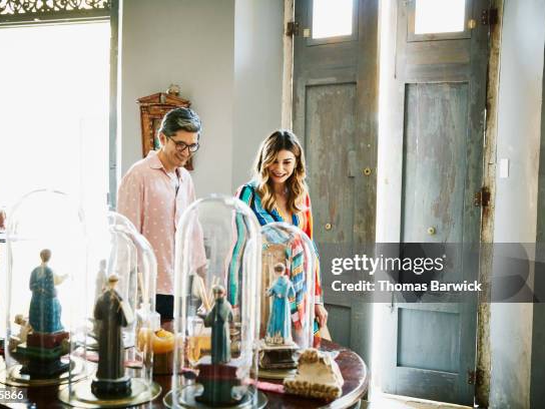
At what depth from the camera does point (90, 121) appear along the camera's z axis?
423cm

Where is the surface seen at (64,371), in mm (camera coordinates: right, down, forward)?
(-583, 467, 1506)

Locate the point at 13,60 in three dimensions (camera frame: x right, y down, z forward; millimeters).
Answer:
(-2130, -1182, 4414)

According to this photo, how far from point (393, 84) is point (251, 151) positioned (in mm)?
1071

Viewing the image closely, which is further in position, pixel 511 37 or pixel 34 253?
pixel 511 37

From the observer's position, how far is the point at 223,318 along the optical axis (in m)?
1.28

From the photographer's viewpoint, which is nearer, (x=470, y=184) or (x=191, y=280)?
(x=191, y=280)

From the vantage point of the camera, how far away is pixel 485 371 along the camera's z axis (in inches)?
142

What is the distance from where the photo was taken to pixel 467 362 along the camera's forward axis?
3.59 m

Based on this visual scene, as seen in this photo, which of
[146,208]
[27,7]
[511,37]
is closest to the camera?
[146,208]

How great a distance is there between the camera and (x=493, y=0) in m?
3.47

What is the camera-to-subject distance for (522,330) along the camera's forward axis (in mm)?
3294

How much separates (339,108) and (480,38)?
0.99 meters

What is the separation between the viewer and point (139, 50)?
3.73m

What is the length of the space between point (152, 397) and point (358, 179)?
2.55 metres

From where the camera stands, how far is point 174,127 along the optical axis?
2.35m

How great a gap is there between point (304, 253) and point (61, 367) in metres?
0.80

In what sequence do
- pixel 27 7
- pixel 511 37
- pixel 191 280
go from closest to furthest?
pixel 191 280, pixel 511 37, pixel 27 7

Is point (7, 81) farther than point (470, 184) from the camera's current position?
Yes

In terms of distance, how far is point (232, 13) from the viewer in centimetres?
346

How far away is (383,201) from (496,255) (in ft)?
2.66

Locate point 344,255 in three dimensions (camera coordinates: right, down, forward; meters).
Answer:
(0.49, 0.35, 3.72)

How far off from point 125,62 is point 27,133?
4.44ft
